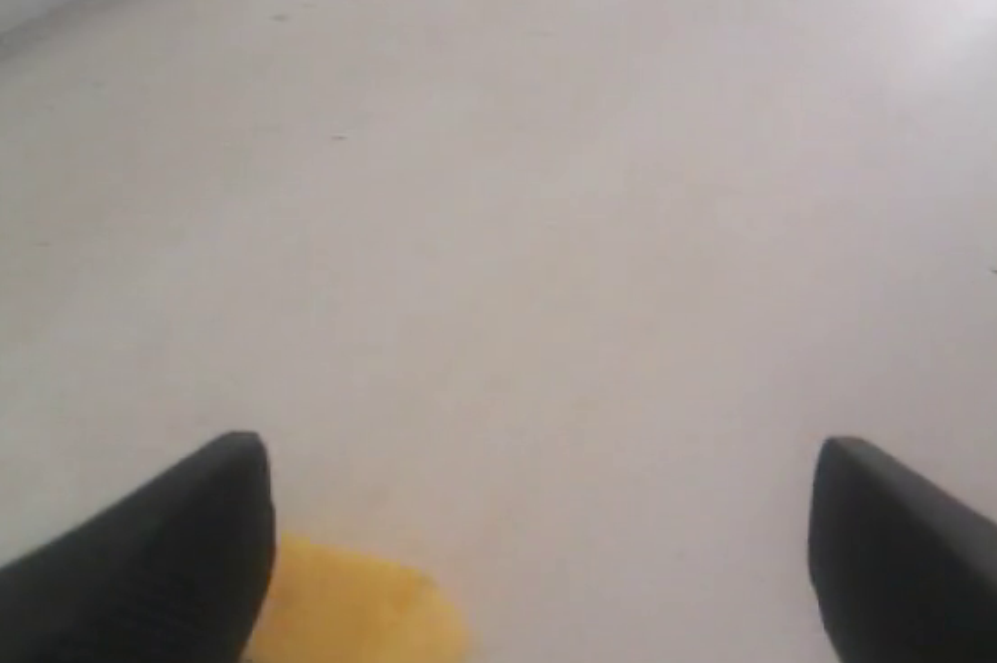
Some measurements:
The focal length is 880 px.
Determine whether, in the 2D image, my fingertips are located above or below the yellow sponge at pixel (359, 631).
above

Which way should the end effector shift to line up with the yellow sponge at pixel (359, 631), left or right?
left

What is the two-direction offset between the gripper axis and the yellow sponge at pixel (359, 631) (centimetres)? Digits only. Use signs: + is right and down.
-5.4, 8.5

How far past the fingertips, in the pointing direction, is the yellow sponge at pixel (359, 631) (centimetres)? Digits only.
8.1

